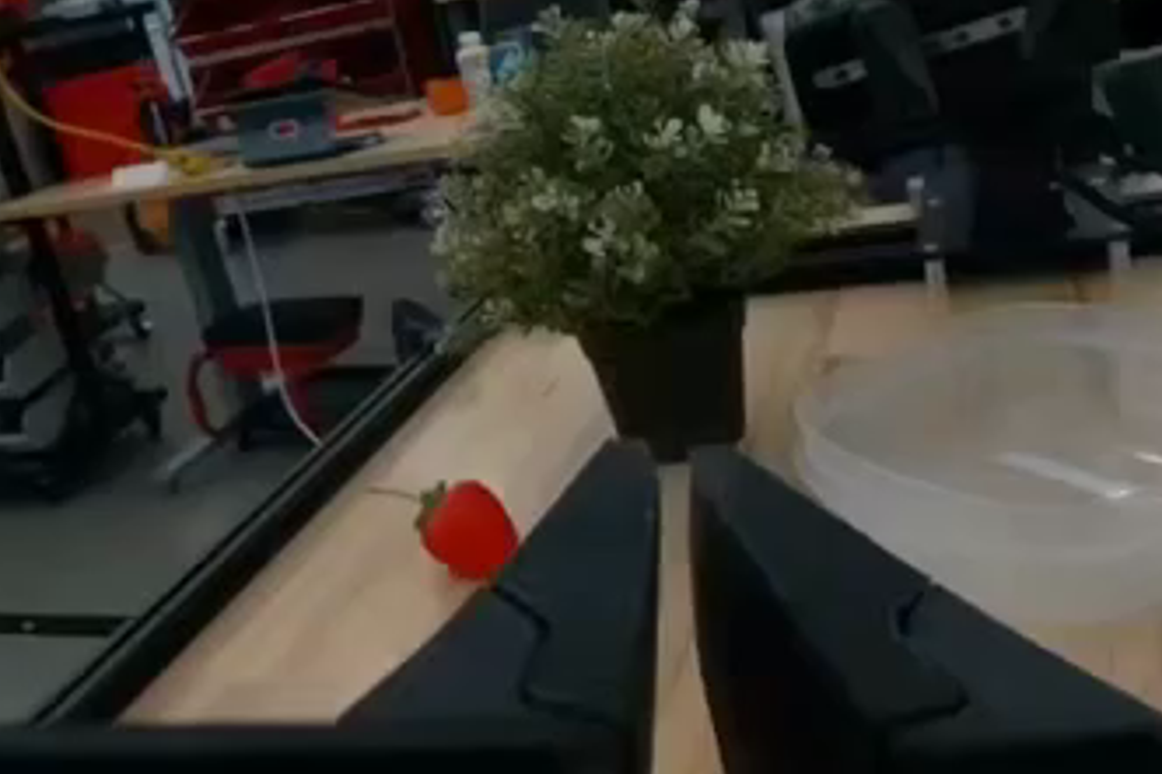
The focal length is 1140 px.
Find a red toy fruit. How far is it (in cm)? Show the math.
Pixel: (470, 541)
Edges: (434, 557), (496, 495)
Apparent size = sqrt((496 - 434)^2 + (557 - 495)^2) = 88 px
Actual size ≈ 3.8 cm
Depth = focal length * actual size / apparent size = 1140 * 3.8 / 88 = 49.2 cm
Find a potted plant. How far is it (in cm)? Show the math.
Pixel: (642, 190)
Edges: (575, 336), (751, 42)
Apparent size = sqrt((751 - 575)^2 + (336 - 42)^2) = 343 px
Actual size ≈ 16.1 cm
Depth = focal length * actual size / apparent size = 1140 * 16.1 / 343 = 53.5 cm
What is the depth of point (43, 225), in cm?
304.6
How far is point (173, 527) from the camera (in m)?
2.71
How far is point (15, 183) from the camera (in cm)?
292.5
